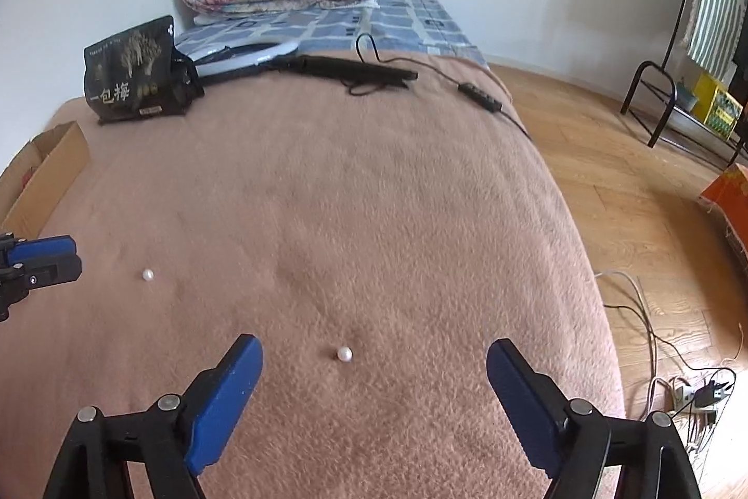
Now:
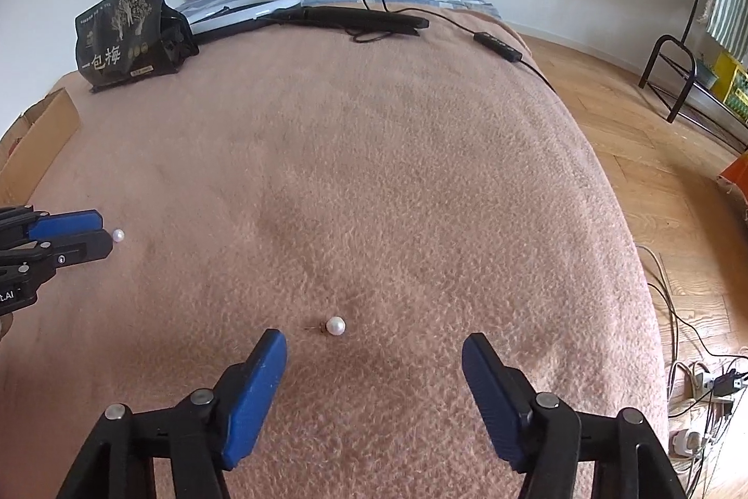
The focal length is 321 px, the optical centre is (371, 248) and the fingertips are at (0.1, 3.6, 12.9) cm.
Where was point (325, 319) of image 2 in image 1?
[336, 349]
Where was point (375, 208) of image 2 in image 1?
[372, 259]
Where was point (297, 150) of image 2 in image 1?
[305, 207]
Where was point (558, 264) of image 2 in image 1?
[521, 302]
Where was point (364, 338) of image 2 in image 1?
[366, 363]
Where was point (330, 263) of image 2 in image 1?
[338, 305]
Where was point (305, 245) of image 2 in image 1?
[317, 290]
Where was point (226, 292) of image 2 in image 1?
[253, 327]
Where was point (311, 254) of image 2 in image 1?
[323, 298]
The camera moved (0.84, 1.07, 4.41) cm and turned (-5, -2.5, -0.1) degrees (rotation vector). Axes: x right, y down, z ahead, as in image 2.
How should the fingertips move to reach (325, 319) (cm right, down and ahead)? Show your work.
Same point in image 1: (336, 349)
Lens distortion: small
With the camera's turn undone = (336, 349) rotated by (5, 2.5, 0.1) degrees = (351, 319)
Parallax in x = 351 − 325 = 26 px
Pixels from centre = 351 − 371 = -20 px
Depth = (focal length × move right − pixels from centre × move ahead) ÷ parallax = (321 × 0.84 − (-20) × 4.41) ÷ 26 = (269.64 − (-88.2)) ÷ 26 = 357.84 ÷ 26 = 13.8 cm
Right of the camera = (x − centre x) × depth ÷ focal length = (325 − 371) × 13.8 ÷ 321 = -2.0 cm
Down from the camera = (y − centre y) × depth ÷ focal length = (319 − 248) × 13.8 ÷ 321 = 3.1 cm
Offset = (right, down, depth) − fingertips = (-2.0, 3.1, 13.8) − (0.1, 3.6, 12.9) = (-2.1, -0.5, 0.9) cm
Is that point where the fingertips would close? maybe
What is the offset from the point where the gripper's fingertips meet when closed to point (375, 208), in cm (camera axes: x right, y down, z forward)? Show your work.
Same point in image 1: (372, 259)
Lens distortion: small
With the camera's turn undone = (372, 259) rotated by (5, 2.5, 0.1) degrees = (386, 231)
Parallax in y = 231 − 208 = 23 px
Pixels from centre = 231 − 248 = -17 px
Depth = (focal length × move down − pixels from centre × move ahead) ÷ parallax = (321 × 1.07 − (-17) × 4.41) ÷ 23 = (343.47 − (-74.97)) ÷ 23 = 418.44 ÷ 23 = 18.2 cm
Right of the camera = (x − centre x) × depth ÷ focal length = (375 − 371) × 18.2 ÷ 321 = 0.2 cm
Down from the camera = (y − centre y) × depth ÷ focal length = (208 − 248) × 18.2 ÷ 321 = -2.3 cm
Offset = (right, down, depth) − fingertips = (0.2, -2.3, 18.2) − (0.1, 3.6, 12.9) = (0.1, -5.9, 5.3) cm
Is that point where the fingertips would close? no
